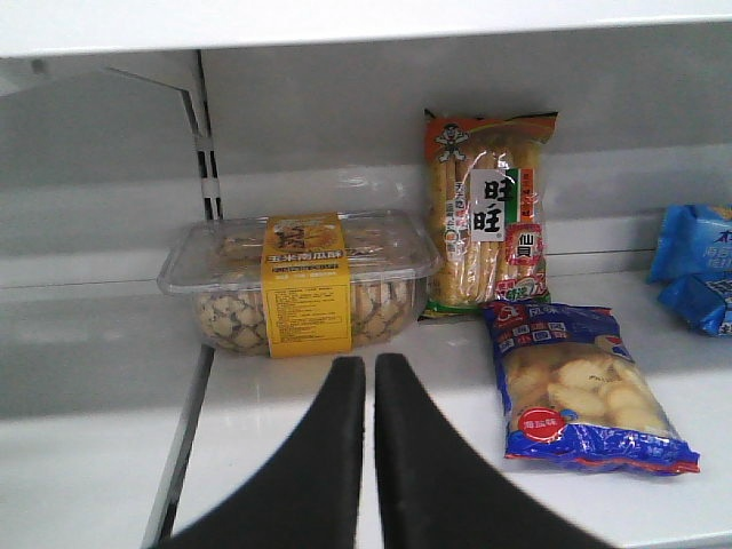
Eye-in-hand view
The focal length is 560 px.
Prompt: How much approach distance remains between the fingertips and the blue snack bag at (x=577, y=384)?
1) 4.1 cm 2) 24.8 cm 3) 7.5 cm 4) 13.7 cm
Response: 2)

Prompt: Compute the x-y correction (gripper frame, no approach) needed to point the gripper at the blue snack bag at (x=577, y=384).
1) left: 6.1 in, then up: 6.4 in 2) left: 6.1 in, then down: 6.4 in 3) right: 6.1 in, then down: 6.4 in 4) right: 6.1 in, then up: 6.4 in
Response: 3)

